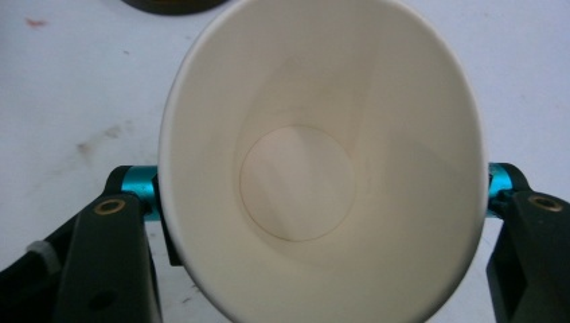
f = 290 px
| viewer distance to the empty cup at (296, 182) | 11.9 centimeters |
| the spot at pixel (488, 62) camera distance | 19.2 centimeters |
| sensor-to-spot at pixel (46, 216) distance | 14.7 centimeters |
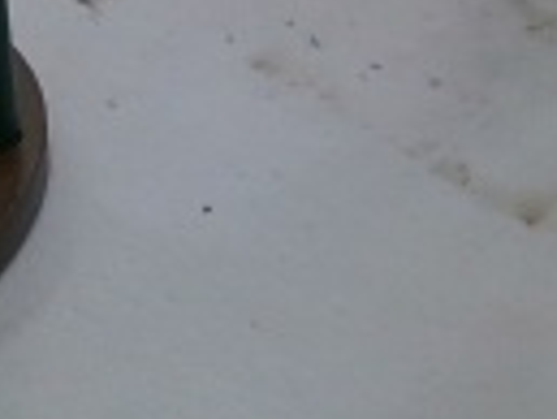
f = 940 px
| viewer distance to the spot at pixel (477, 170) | 19.8 centimeters |
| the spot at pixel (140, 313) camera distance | 16.1 centimeters |
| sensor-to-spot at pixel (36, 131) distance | 17.6 centimeters |
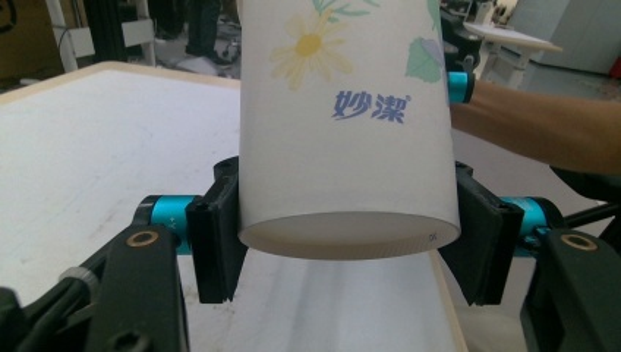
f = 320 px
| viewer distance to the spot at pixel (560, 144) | 31.5 centimeters |
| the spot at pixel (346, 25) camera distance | 6.5 centimeters |
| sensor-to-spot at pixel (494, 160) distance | 205.6 centimeters |
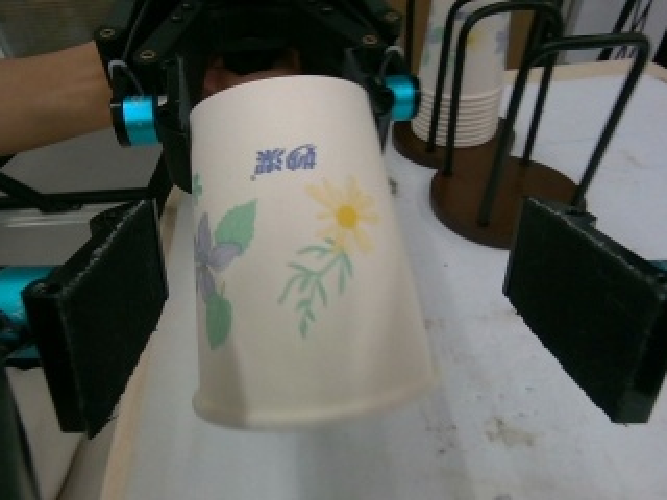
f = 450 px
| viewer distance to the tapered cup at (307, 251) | 10.4 centimeters |
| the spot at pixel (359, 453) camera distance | 20.8 centimeters |
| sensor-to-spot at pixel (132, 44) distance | 15.9 centimeters |
